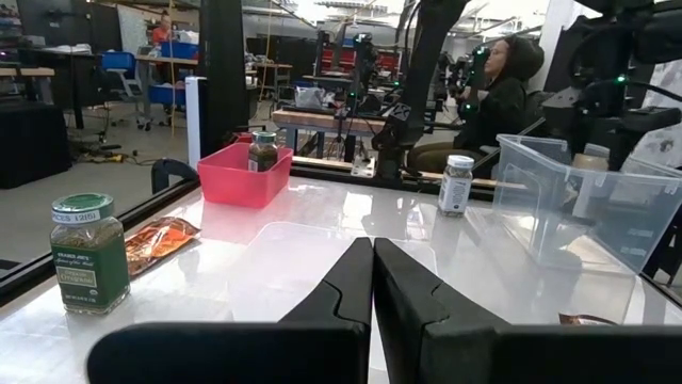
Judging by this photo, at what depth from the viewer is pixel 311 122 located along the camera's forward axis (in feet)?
5.933

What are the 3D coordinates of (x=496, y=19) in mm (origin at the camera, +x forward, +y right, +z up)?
(3602, 1609, 1844)

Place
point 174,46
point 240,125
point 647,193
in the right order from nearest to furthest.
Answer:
point 647,193 → point 240,125 → point 174,46

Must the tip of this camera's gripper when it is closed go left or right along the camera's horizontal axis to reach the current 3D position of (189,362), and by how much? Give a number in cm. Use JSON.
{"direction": "left", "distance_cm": 2.6}

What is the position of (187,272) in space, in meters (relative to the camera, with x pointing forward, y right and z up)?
(0.406, -0.184, -0.091)

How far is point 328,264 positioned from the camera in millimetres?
451

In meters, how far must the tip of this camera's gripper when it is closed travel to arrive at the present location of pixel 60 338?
0.335

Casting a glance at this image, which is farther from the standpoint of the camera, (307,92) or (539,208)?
(307,92)

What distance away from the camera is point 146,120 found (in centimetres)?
463.4

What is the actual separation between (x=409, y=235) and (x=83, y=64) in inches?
178.07

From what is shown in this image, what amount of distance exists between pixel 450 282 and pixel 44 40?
15.378 feet

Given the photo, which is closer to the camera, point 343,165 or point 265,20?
point 343,165

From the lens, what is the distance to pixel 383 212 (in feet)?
2.067

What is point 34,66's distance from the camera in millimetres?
3244

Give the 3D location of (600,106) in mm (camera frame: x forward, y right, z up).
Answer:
(471, 355, 122)

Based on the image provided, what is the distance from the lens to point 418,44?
0.646 meters

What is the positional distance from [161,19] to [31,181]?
2.494 metres

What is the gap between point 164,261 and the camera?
42.0 centimetres

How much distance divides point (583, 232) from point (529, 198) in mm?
89

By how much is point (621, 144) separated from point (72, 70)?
4.559 meters

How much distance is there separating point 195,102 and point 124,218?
103.02 inches

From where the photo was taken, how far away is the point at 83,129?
4.101 metres

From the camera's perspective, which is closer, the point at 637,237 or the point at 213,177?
the point at 637,237

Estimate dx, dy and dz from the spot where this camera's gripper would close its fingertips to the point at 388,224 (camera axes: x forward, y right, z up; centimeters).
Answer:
(47.7, 6.6, -3.1)

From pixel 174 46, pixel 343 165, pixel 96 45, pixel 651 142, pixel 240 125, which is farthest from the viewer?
pixel 174 46

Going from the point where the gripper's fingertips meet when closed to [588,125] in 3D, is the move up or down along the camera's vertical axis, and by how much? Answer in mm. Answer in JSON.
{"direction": "up", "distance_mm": 121}

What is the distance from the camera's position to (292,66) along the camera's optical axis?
425.7 cm
